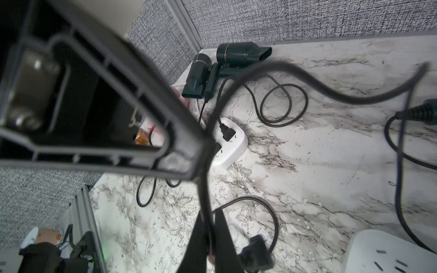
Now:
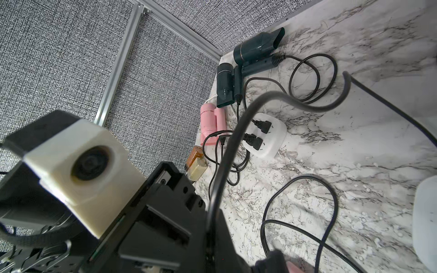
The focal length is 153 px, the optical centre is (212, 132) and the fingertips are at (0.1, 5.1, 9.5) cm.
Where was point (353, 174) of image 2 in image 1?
[298, 208]
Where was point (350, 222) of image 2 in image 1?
[284, 257]
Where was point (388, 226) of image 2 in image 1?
[317, 268]
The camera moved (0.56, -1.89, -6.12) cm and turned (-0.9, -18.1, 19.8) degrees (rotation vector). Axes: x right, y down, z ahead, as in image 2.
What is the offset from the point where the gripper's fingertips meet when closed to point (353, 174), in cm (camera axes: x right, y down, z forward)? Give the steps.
Same point in image 1: (298, 208)
Lens distortion: small
Without the rotation = (298, 208) rotated by (0.9, 18.1, -19.8) degrees = (408, 175)
Shift in x = 408 - 353 = 55 px
Pixels from centre = 408 - 212 = 196 px
Depth = (focal length * move right - pixels from centre * move ahead) / shift = (153 * 0.56 - 196 * (-6.12)) / 55 = (85.68 - (-1199.52)) / 55 = 1285.2 / 55 = 23.4 cm
Right of the camera: about 21.5 cm
Down from the camera: about 6.1 cm
From the fingertips = (right, down, depth) - fingertips = (21.5, 6.1, 23.4) - (0.1, 5.1, 9.5) = (21.4, 1.0, 13.9) cm
If I closed now, would that point be between the fingertips? no
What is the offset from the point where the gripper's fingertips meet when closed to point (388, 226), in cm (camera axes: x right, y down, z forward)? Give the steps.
Same point in image 1: (317, 268)
Lens distortion: small
Without the rotation = (317, 268) rotated by (0.9, 18.1, -19.8) degrees = (475, 249)
Shift in x = 475 - 388 = 87 px
Pixels from centre = 475 - 212 = 263 px
Depth = (focal length * move right - pixels from centre * move ahead) / shift = (153 * 0.56 - 263 * (-6.12)) / 87 = (85.68 - (-1609.56)) / 87 = 1695.24 / 87 = 19.5 cm
Right of the camera: about 22.4 cm
Down from the camera: about 11.2 cm
From the fingertips = (right, down, depth) - fingertips = (22.4, 11.2, 19.5) - (0.1, 5.1, 9.5) = (22.3, 6.1, 10.0) cm
If I closed now, would that point be between the fingertips? no
